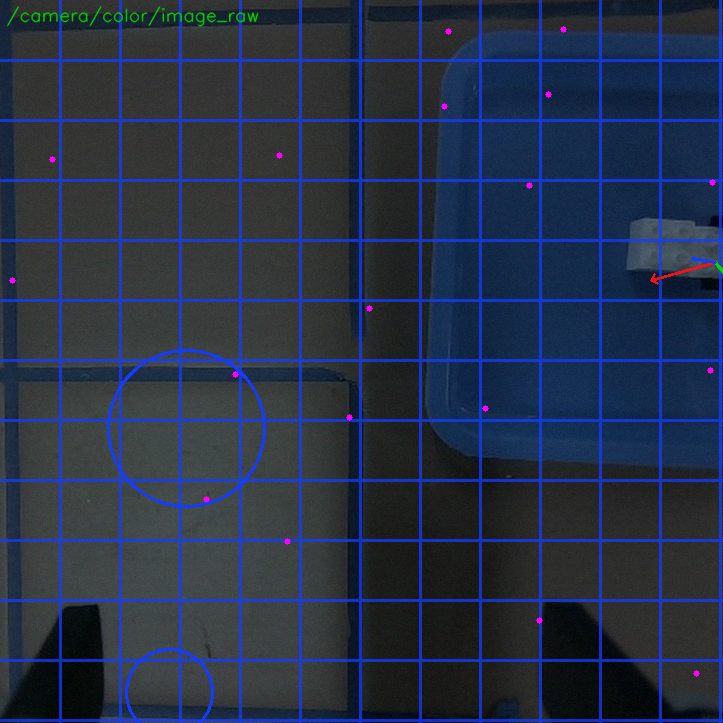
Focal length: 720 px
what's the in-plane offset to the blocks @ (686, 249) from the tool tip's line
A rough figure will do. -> Right: 25 cm and up: 9 cm.
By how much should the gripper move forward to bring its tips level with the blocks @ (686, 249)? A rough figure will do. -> 30 cm.
